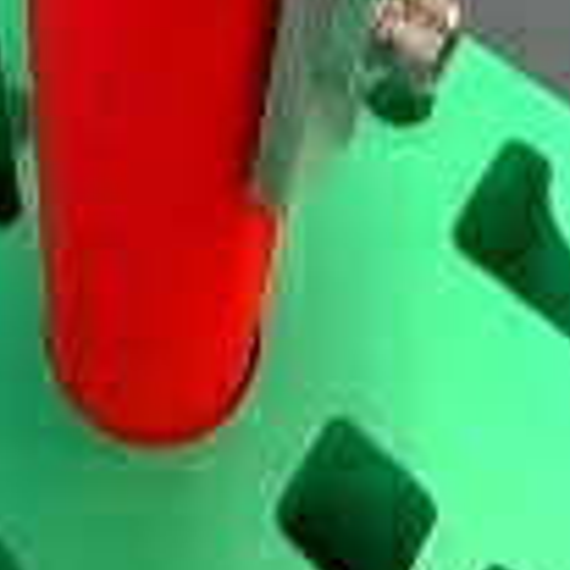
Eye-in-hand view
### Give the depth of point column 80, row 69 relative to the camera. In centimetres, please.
It's roughly 12.5 centimeters from the lens.

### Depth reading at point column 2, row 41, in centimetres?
It's 24.4 centimeters away.

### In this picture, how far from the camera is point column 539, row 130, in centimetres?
Roughly 26.0 centimeters from the viewpoint.

